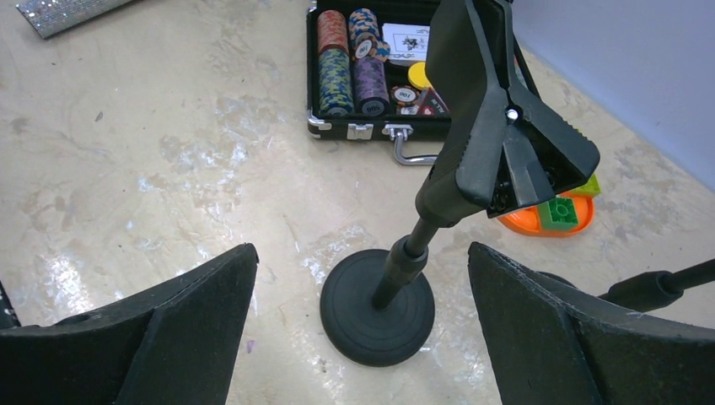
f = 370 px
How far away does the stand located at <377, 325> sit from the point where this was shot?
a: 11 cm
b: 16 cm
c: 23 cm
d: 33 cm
d
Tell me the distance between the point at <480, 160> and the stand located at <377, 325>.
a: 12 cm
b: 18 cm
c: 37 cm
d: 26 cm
d
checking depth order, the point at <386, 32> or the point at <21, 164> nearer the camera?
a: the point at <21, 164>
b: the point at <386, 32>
a
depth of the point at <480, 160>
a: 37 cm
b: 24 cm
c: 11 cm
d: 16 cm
c
